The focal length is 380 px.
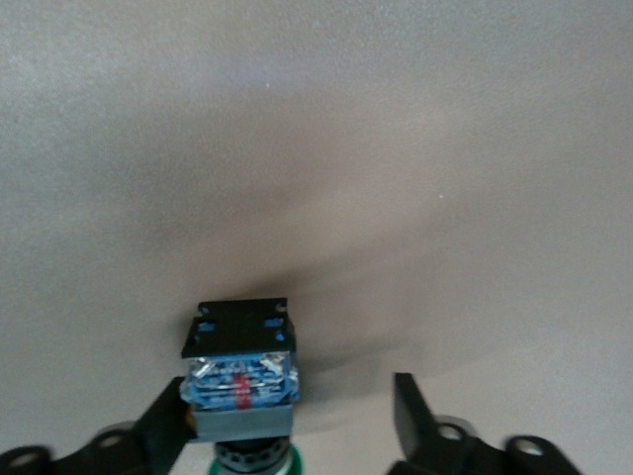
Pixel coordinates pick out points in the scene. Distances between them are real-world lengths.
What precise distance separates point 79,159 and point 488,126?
12.5 centimetres

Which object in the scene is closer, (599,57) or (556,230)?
(599,57)

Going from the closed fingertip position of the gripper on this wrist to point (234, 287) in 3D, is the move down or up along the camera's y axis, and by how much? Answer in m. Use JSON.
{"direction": "up", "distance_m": 0.046}

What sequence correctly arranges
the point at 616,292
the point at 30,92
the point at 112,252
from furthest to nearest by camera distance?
1. the point at 616,292
2. the point at 112,252
3. the point at 30,92

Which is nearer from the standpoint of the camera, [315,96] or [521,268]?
[315,96]

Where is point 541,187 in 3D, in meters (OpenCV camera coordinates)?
(0.077, -0.019, 0.131)

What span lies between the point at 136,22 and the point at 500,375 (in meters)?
0.188

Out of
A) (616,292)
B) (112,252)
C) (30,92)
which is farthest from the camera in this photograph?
(616,292)

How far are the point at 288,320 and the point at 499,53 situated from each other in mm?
106

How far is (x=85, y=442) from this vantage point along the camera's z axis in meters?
0.163

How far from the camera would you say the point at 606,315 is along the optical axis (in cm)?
16.1

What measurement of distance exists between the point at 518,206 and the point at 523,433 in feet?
0.427

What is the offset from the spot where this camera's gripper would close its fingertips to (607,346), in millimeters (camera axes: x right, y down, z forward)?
(139, -15, 5)

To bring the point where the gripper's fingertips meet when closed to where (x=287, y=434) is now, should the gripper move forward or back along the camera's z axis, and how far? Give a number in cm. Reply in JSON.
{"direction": "back", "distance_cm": 3.1}

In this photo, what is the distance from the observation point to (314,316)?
0.480 feet

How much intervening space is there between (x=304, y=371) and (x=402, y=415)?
43mm

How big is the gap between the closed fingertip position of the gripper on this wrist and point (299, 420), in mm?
19

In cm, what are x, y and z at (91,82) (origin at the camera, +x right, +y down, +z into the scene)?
(-6.2, -4.3, 10.4)

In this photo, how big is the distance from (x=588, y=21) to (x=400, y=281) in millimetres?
97

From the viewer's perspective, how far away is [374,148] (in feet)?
0.393

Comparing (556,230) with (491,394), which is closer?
(556,230)

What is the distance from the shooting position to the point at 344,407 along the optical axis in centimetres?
17.0

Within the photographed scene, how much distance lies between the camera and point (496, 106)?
0.118m

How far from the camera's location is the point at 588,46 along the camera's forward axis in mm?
112

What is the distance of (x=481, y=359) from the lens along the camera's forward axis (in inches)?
6.50

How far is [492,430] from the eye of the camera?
7.38 inches

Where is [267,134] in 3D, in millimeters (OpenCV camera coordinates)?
(-16, -32, 115)
